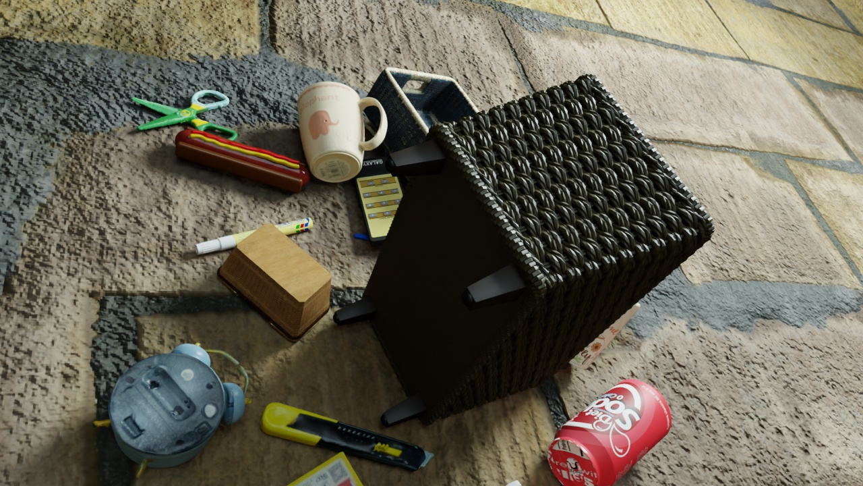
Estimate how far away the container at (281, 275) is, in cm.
63.4
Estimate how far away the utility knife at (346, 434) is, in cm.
58.7
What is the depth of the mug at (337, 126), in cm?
76.6
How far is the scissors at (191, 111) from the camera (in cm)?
74.9
